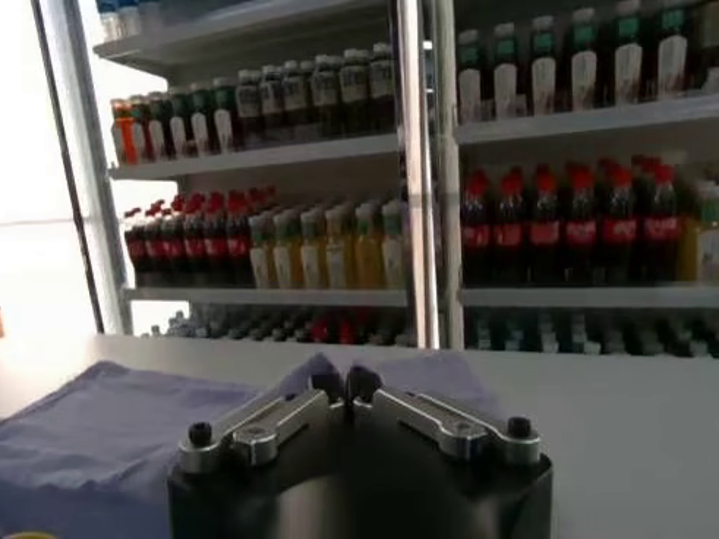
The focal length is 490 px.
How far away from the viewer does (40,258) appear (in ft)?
8.062

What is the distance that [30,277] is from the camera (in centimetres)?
251.5

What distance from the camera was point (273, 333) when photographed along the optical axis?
136.5 centimetres

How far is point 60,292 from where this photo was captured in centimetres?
246.3

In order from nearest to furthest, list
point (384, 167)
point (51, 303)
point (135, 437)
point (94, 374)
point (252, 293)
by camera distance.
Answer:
1. point (135, 437)
2. point (94, 374)
3. point (252, 293)
4. point (384, 167)
5. point (51, 303)

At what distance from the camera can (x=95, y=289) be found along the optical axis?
135.5cm

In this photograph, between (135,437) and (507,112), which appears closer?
(135,437)

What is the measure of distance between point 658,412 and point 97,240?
2379 millimetres

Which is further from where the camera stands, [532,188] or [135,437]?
[532,188]

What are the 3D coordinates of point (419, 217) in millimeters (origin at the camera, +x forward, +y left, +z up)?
(993, -120, 105)

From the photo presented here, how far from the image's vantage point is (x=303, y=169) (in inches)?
59.93

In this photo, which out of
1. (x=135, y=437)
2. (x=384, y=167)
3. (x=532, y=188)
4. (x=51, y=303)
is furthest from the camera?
(x=51, y=303)

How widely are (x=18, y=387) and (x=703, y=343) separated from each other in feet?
4.092

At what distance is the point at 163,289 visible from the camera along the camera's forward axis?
1361 millimetres

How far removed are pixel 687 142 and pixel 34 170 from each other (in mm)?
2668

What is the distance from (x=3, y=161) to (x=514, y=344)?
261.2cm

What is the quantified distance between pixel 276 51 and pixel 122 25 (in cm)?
43.7

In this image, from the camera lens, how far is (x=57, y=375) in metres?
0.640

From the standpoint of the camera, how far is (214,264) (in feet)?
4.312

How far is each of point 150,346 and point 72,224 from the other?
78.11 inches

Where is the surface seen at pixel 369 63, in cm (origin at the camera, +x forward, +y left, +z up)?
(112.3, -2.2, 47.3)

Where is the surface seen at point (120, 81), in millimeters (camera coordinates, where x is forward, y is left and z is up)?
(1952, 988, 778)
